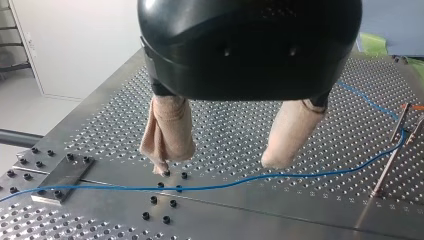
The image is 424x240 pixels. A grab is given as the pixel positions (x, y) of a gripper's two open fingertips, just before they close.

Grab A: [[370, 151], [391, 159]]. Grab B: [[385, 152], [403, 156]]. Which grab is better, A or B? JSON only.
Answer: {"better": "B", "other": "finger_hits_object"}

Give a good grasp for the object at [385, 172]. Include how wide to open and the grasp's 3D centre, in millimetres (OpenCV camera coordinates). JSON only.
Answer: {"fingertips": [[384, 149], [405, 158]], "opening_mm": 29, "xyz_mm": [266, 36, 451]}

